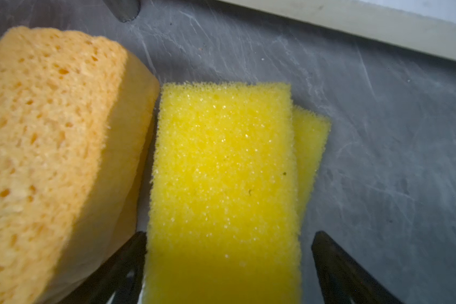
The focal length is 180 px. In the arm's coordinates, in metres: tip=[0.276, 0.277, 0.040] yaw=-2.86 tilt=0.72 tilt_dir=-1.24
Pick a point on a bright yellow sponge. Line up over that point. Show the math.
Bright yellow sponge: pixel (223, 163)
Spot straight below the gripper: (231, 240)
Error right in the picture: about -0.003 m
Error up in the picture: about 0.036 m
Picture right, in the arm's axes = (cos(yaw), sin(yaw)) = (cos(-2.86), sin(-2.86)) = (-0.961, -0.278)
Picture up, in the arm's axes = (-sin(yaw), cos(yaw)) = (0.278, -0.961)
Move = error right * picture right + error up * picture up = -0.003 * (-0.961, -0.278) + 0.036 * (0.278, -0.961) = (0.013, -0.034) m
New position = tip + move = (0.276, 0.277) + (0.013, -0.034) = (0.289, 0.243) m
Length of the move = sqrt(0.013^2 + (-0.034)^2) = 0.036 m
Lined up already (within 0.02 m)? 0.036 >= 0.02, so no
